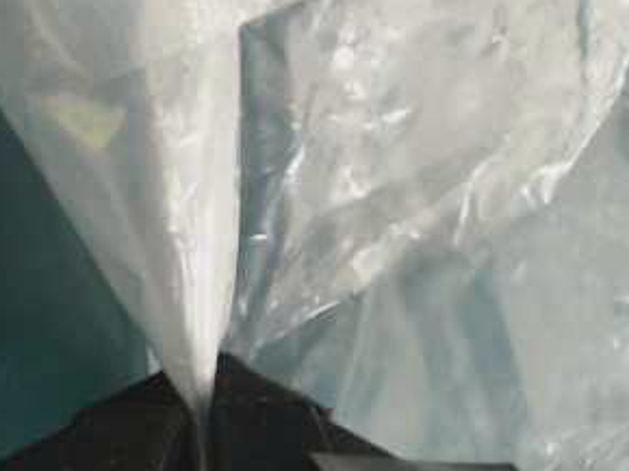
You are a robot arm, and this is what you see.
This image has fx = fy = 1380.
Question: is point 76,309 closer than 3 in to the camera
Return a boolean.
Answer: False

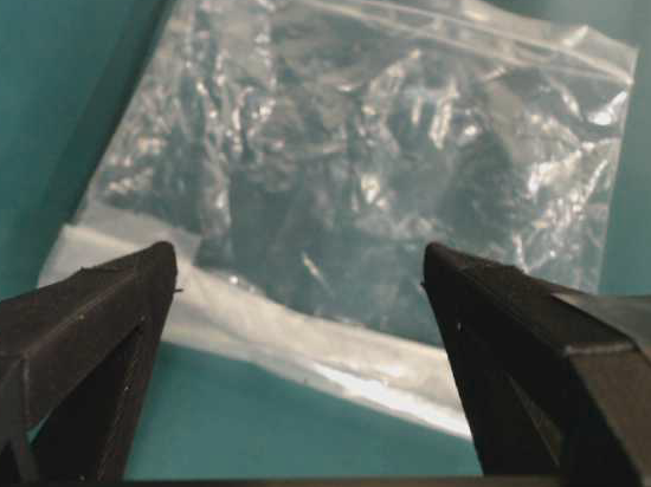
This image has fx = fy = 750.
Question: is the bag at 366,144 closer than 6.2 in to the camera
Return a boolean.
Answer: False

